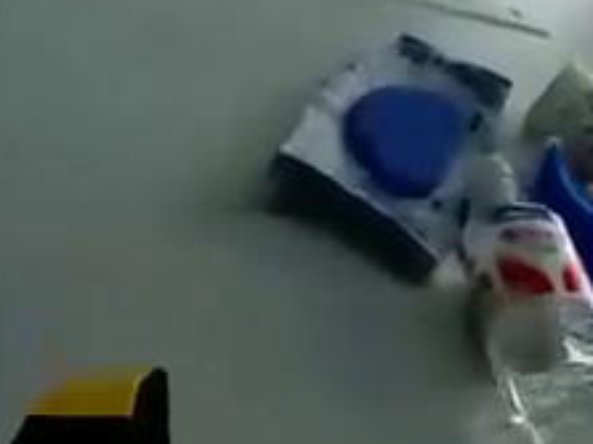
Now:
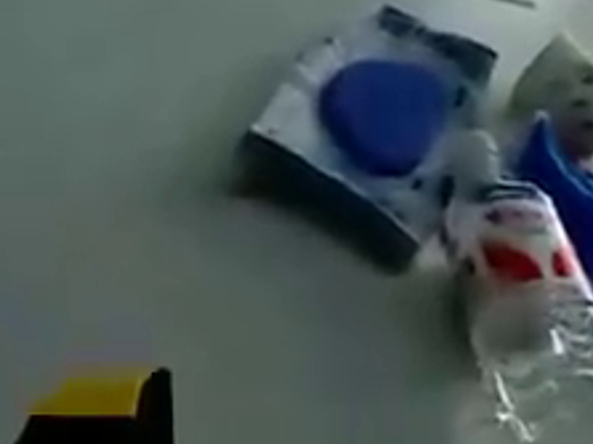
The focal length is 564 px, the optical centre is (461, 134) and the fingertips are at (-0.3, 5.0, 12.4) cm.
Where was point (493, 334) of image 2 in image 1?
[507, 344]
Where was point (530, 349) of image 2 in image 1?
[543, 358]
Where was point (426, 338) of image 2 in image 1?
[443, 347]
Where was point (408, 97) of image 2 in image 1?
[427, 122]
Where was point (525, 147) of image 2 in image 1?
[538, 171]
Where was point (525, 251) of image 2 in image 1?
[538, 267]
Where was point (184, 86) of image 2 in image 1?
[213, 107]
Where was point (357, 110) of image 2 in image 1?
[380, 134]
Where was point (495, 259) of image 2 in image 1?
[510, 273]
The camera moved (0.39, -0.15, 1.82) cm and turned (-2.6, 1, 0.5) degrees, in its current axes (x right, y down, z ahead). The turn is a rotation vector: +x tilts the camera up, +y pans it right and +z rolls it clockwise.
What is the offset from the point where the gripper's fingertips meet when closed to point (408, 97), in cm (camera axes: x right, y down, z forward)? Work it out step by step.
Same point in image 1: (427, 122)
Lens distortion: small
Without the rotation = (427, 122) rotated by (2.6, -1, -0.5) degrees = (417, 97)
Disparity in x = 417 − 408 = 9 px, too small to triangulate
Depth ≈ 37.0 cm
Right of the camera = (x − centre x) × depth ÷ focal length = (408 − 461) × 37.0 ÷ 564 = -3.5 cm
Down from the camera = (y − centre y) × depth ÷ focal length = (97 − 134) × 37.0 ÷ 564 = -2.4 cm
From the fingertips = (right, down, depth) − fingertips = (-3.5, -2.4, 37.0) − (-0.3, 5.0, 12.4) = (-3.2, -7.4, 24.6) cm
If I closed now, would that point be between the fingertips? no
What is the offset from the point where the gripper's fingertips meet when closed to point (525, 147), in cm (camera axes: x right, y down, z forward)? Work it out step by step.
Same point in image 1: (538, 171)
Lens distortion: small
Without the rotation = (538, 171) rotated by (2.6, -1, -0.5) degrees = (528, 145)
Disparity in x = 528 − 525 = 3 px, too small to triangulate
Depth ≈ 36.3 cm
Right of the camera = (x − centre x) × depth ÷ focal length = (525 − 461) × 36.3 ÷ 564 = 4.1 cm
Down from the camera = (y − centre y) × depth ÷ focal length = (147 − 134) × 36.3 ÷ 564 = 0.8 cm
From the fingertips = (right, down, depth) − fingertips = (4.1, 0.8, 36.3) − (-0.3, 5.0, 12.4) = (4.4, -4.2, 23.9) cm
If I closed now, would that point be between the fingertips? no
